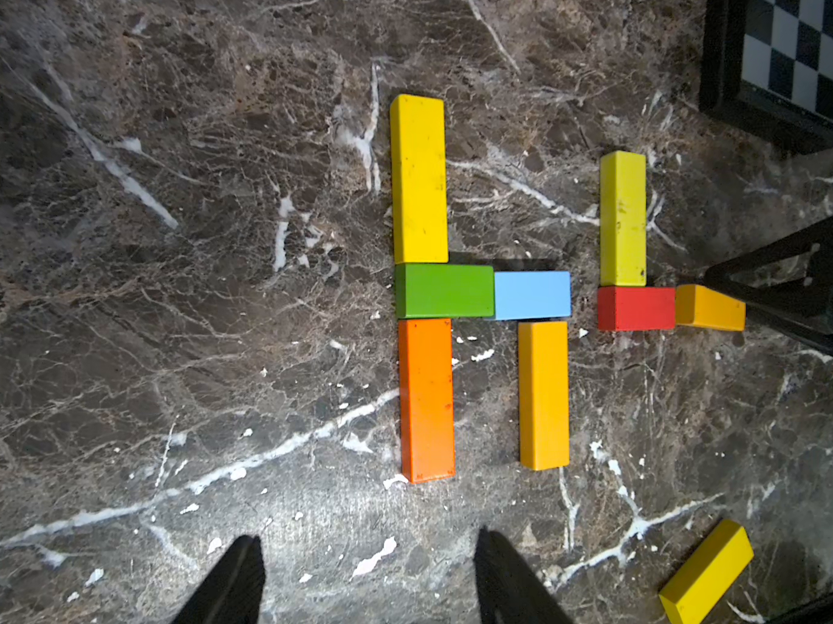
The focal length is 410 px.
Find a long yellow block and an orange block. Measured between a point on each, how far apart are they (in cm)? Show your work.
Long yellow block: pixel (691, 593), depth ~ 31.2 cm
Orange block: pixel (423, 335), depth ~ 23.8 cm
Offset across the image ~ 28.6 cm
Depth offset = 31.2 - 23.8 = 7.4 cm
Total distance = sqrt(offset across the image**2 + depth offset**2) = sqrt(28.6**2 + 7.4**2) = 29.5 cm
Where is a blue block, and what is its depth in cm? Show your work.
Location: (533, 295)
Opposite edges: (532, 271), (532, 318)
Size in the image = 318 - 271 = 47 px
Actual size ~ 2.9 cm
Distance from the camera = focal length * actual size / size in the image = 410 * 2.9 / 47 = 25.3 cm
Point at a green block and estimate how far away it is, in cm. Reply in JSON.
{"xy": [440, 290], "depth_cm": 24.1}
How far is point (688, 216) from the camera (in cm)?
33.2
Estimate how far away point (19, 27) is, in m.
0.187
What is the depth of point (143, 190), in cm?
20.3
